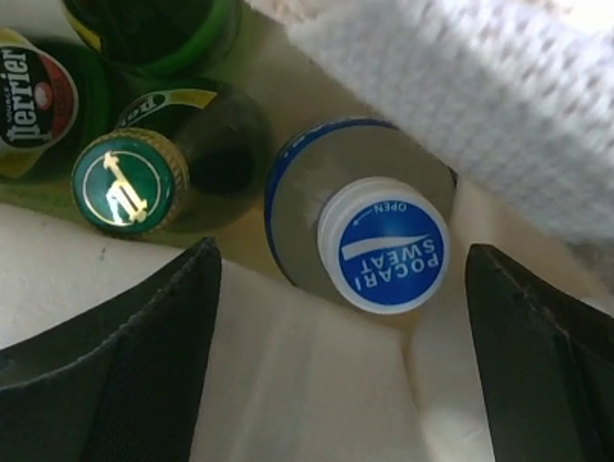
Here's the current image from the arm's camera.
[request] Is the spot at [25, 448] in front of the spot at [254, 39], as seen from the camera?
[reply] Yes
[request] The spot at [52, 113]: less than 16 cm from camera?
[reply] No
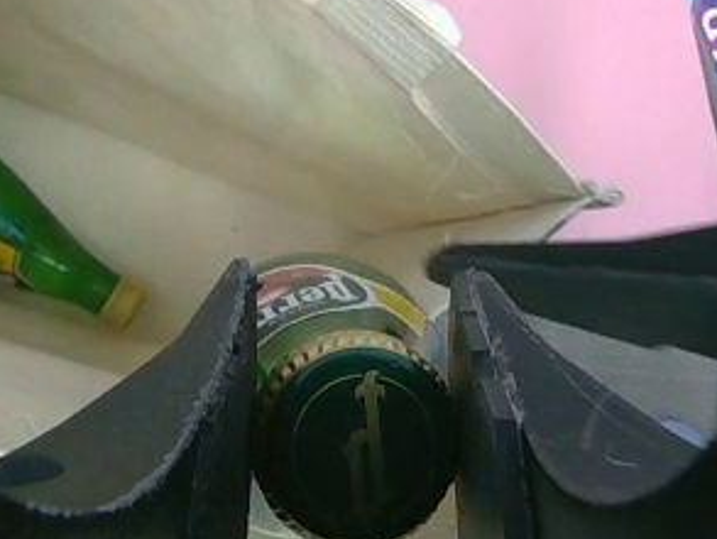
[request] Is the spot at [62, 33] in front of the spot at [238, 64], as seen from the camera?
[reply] No
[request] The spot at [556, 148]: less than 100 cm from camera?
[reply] Yes
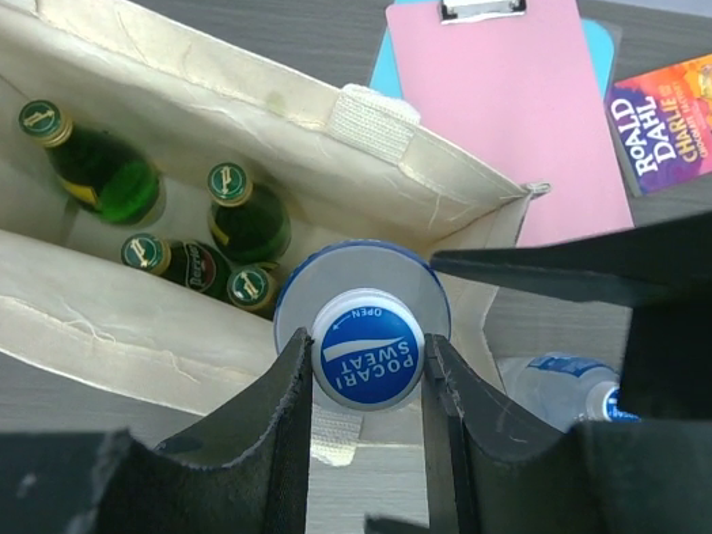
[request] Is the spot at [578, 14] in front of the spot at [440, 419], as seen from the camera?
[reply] No
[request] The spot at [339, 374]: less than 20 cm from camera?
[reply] Yes
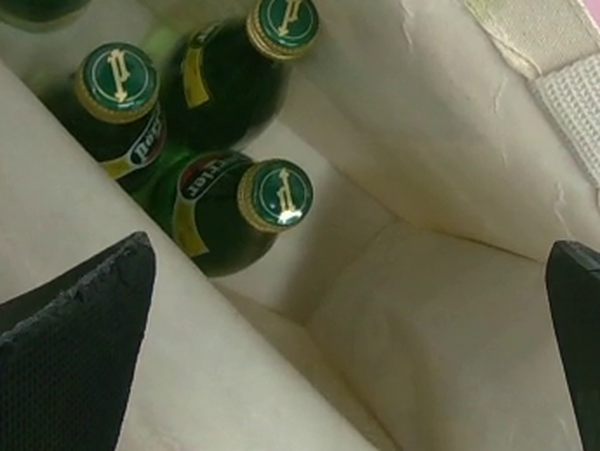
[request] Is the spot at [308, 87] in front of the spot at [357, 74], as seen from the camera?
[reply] No
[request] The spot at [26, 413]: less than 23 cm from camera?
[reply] Yes
